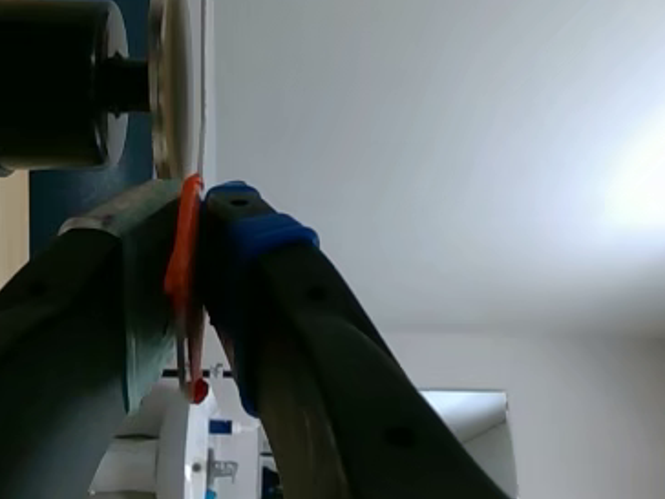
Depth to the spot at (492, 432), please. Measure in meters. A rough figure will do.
around 2.5 m
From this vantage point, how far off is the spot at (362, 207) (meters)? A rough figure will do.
around 1.8 m
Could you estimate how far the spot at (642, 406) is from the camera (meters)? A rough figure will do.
around 2.6 m
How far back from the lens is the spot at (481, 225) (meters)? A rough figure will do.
around 1.9 m
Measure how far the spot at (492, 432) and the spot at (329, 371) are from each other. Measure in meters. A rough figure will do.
around 2.6 m
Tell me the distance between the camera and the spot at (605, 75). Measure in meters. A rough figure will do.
around 1.4 m
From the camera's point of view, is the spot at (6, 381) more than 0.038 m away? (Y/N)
Y
